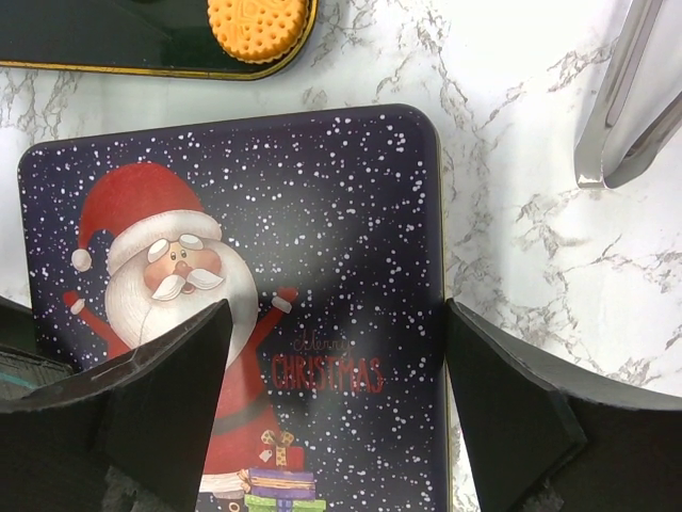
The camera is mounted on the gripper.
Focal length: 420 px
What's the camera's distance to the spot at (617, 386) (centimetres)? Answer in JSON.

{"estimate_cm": 7.8}

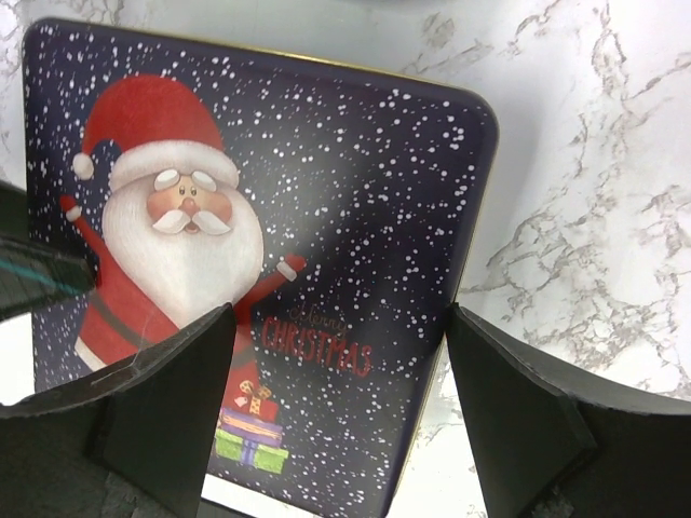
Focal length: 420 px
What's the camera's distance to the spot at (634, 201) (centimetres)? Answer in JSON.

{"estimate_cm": 17.0}

